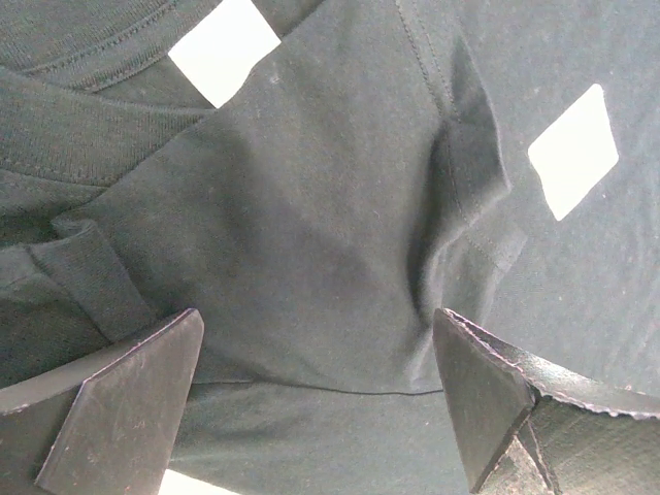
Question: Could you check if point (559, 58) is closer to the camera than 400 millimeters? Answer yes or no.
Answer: yes

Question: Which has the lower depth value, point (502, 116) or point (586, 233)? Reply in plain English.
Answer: Going with point (502, 116).

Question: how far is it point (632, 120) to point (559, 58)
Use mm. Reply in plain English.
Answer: My estimate is 67 millimeters.

